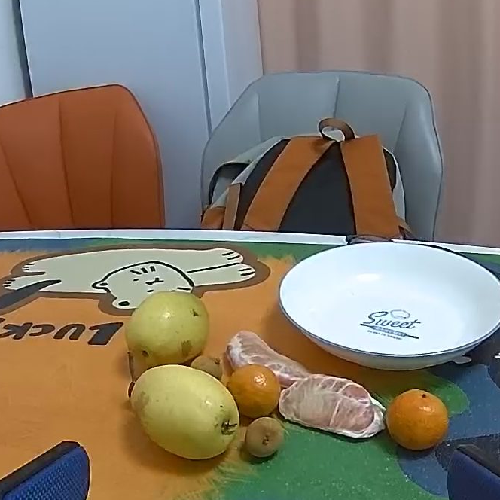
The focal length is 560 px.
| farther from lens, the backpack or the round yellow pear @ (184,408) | The backpack. |
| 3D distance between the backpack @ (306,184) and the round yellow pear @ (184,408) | 655 millimetres. |
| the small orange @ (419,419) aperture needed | 43 millimetres. |
